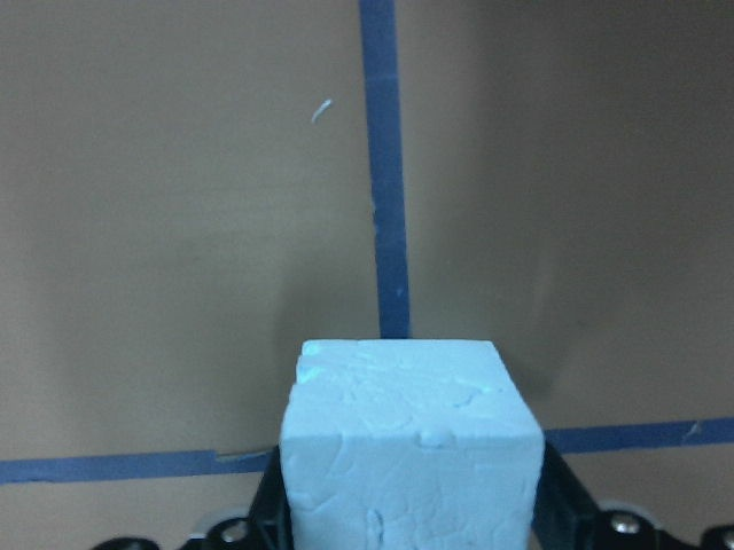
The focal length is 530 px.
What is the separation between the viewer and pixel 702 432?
7.21 inches

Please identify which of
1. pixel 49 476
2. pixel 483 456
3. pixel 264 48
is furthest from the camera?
pixel 49 476

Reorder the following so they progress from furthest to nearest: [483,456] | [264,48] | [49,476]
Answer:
[49,476] → [264,48] → [483,456]

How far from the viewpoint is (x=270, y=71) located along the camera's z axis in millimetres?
152

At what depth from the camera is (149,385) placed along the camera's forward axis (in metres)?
0.18

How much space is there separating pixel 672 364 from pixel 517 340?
53 mm

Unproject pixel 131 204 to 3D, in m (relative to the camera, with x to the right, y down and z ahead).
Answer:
(-0.073, -0.022, 0.162)

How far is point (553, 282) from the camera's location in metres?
0.17

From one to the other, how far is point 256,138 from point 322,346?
66mm

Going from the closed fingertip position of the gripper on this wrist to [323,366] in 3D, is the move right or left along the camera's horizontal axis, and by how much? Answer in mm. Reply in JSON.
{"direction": "left", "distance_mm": 26}

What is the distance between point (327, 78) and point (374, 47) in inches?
0.62

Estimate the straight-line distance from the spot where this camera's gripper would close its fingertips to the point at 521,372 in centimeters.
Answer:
4.9

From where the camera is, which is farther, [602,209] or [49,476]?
[49,476]

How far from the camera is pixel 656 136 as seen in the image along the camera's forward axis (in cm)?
15.7

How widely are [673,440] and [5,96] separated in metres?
0.24

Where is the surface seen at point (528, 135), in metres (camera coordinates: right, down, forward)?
(0.047, -0.042, 0.157)

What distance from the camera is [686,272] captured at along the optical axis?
0.552ft

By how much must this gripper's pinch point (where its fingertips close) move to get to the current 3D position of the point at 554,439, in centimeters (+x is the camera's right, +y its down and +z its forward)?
(5.1, -0.1, 2.3)

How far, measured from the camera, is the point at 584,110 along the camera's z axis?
0.509 ft

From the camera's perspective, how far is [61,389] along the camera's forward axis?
17.8 centimetres

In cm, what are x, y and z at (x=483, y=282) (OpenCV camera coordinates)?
(3.6, 0.2, 16.9)

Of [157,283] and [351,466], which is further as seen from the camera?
[157,283]

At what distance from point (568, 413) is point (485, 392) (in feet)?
0.18

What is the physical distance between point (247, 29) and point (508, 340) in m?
0.12

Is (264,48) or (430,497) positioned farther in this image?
(264,48)

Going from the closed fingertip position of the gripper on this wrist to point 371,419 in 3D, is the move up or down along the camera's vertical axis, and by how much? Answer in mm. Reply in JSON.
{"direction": "up", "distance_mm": 23}

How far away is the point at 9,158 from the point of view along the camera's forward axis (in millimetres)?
158
